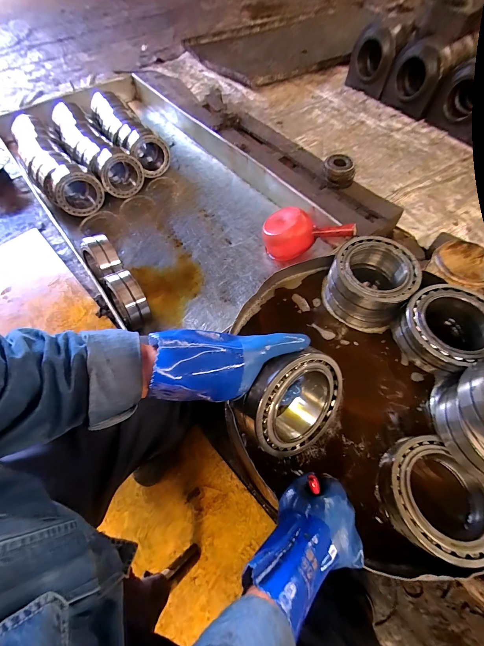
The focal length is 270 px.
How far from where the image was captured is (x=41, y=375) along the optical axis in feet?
0.933

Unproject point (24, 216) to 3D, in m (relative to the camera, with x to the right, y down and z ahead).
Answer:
(-0.900, -0.440, 1.136)

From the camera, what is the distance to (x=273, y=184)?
2.997ft

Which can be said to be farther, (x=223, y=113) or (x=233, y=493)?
(x=223, y=113)

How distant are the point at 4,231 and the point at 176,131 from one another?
802 millimetres

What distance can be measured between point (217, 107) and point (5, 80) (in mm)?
1628

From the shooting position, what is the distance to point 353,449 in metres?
0.469

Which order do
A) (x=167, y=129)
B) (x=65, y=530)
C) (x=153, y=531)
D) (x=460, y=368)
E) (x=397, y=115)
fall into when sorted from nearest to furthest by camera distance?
1. (x=65, y=530)
2. (x=460, y=368)
3. (x=153, y=531)
4. (x=167, y=129)
5. (x=397, y=115)

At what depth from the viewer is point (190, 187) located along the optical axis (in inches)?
40.22

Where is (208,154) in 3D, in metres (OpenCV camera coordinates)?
(-0.126, -0.638, 1.043)

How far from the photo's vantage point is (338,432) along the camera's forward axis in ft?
1.575

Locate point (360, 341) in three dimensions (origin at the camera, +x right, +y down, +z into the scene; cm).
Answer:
(23.9, 3.7, 55.3)

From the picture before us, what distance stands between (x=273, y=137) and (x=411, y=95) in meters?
0.689

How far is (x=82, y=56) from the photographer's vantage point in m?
1.889

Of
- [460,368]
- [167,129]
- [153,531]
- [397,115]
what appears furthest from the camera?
[397,115]

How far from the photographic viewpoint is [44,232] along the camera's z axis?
3.569 feet

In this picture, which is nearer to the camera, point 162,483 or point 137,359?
point 137,359

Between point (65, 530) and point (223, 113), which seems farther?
point (223, 113)

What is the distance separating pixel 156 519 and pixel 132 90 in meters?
1.637

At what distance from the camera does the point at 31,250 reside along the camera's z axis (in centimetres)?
104.0

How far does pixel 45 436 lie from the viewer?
311 mm

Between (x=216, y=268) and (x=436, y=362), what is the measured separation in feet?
2.042

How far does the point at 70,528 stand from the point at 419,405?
0.541 metres
